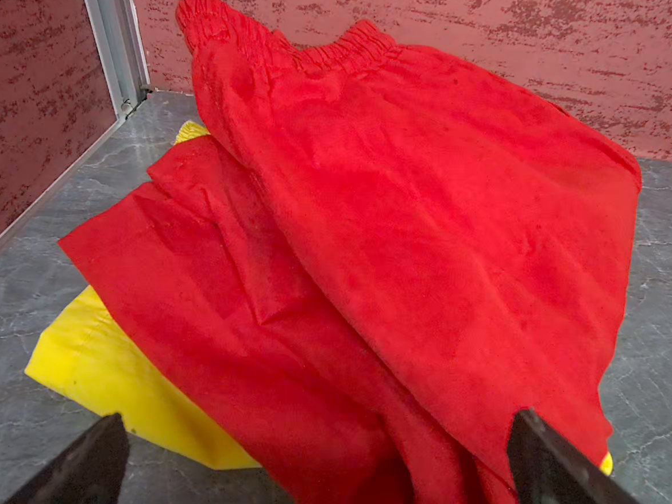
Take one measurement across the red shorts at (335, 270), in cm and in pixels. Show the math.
Physical size ≈ 23.2 cm
Edges: (149, 177), (600, 402)
Size in pixels = √((600 - 149)² + (402 - 177)²) = 504 px
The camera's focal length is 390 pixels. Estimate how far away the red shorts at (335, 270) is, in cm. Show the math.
Distance = focal length · physical size / size in pixels = 390 · 23.2 / 504 = 18.0 cm
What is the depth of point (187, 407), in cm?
17.9
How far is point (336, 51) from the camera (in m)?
0.314
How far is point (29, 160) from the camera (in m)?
0.353
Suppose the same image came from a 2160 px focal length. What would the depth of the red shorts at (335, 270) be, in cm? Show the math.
Distance = focal length · physical size / size in pixels = 2160 · 23.2 / 504 = 99.4 cm
